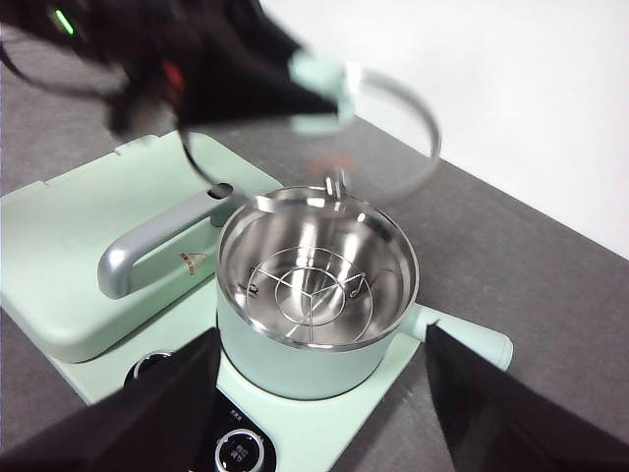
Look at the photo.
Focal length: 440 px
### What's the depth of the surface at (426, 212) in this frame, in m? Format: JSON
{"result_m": 0.610}

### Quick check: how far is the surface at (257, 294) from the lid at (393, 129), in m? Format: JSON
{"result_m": 0.457}

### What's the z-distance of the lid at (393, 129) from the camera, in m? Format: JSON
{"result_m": 0.735}

